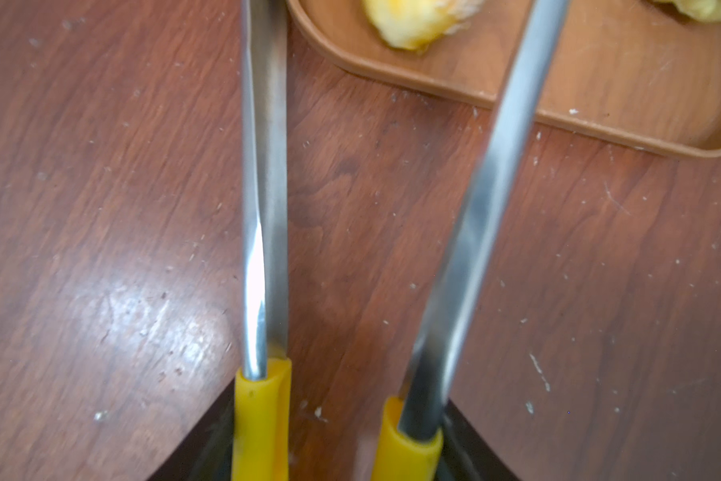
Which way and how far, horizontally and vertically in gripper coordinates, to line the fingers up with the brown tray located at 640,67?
The in-plane displacement from the gripper axis to the brown tray located at 640,67 amounts to 0.149 m right and 0.098 m up.
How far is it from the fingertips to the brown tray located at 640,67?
About 0.201 m from the brown tray located at 640,67.
